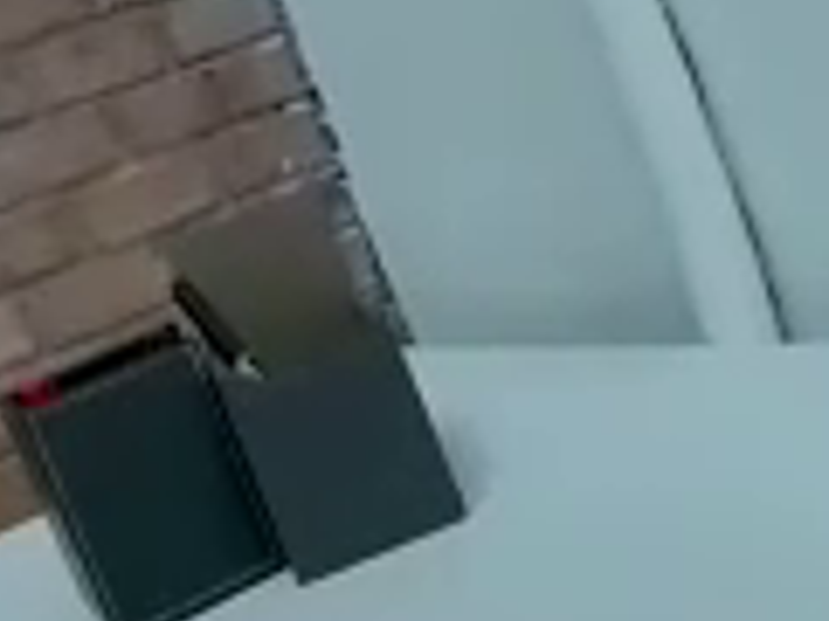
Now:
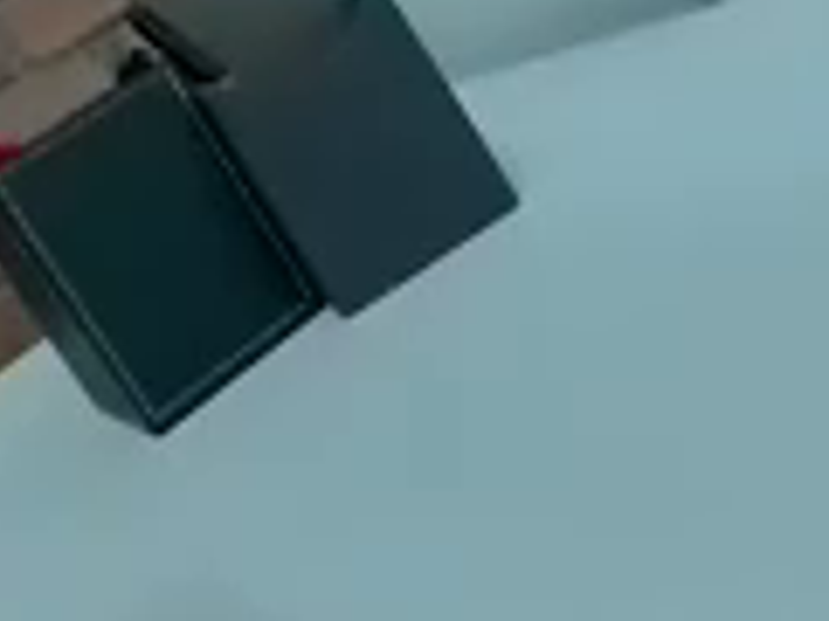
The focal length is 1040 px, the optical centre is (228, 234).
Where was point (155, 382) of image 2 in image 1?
[131, 605]
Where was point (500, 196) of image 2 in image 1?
[452, 507]
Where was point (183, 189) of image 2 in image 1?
[187, 446]
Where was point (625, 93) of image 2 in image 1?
[598, 415]
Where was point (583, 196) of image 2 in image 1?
[515, 529]
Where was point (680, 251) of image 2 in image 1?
[558, 618]
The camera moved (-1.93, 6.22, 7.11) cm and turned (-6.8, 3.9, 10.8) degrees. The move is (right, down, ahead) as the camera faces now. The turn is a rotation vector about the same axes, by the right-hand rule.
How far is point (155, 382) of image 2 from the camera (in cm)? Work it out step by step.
Match in image 1: (131, 605)
Lens distortion: too large to triangulate
Depth by eye ≈ 37.9 cm
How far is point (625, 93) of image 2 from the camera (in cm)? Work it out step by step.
Match in image 1: (598, 415)
Lens distortion: too large to triangulate
Depth by eye ≈ 42.9 cm
